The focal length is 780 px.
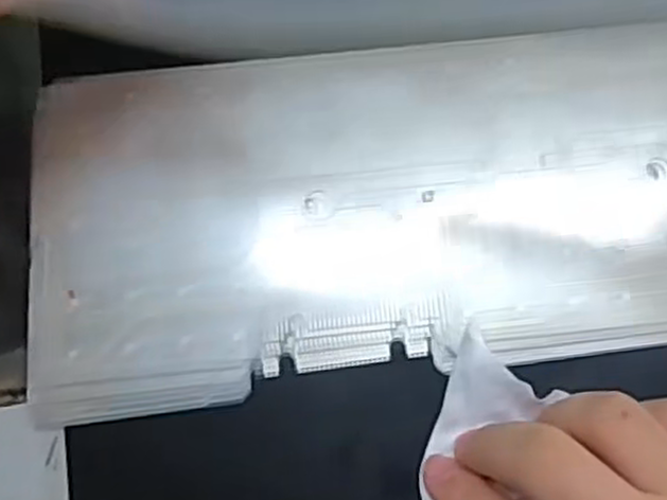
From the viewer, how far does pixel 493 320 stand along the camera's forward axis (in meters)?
0.269

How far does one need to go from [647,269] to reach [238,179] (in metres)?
0.151

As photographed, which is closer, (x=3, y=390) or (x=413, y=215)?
(x=413, y=215)

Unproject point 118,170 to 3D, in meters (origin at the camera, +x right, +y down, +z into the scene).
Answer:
(-0.076, -0.030, 0.306)

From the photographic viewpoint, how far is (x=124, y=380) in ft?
0.962

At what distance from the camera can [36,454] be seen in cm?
29.7

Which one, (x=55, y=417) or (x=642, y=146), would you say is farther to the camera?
(x=55, y=417)

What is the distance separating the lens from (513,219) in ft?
0.898

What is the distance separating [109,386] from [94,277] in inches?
1.53

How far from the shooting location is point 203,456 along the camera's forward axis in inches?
11.33

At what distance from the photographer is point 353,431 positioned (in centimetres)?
27.8

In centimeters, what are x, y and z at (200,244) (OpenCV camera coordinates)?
(-4.5, -0.3, 29.5)

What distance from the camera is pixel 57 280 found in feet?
0.996

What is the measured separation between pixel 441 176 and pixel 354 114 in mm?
39

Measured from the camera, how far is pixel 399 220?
0.281 m

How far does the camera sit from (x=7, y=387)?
0.312 metres

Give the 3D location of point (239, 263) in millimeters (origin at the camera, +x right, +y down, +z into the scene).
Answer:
(-31, 4, 290)

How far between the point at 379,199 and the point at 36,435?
14.3 cm

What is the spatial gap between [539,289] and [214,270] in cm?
11.6

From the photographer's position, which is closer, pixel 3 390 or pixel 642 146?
pixel 642 146

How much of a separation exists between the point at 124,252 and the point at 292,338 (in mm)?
69
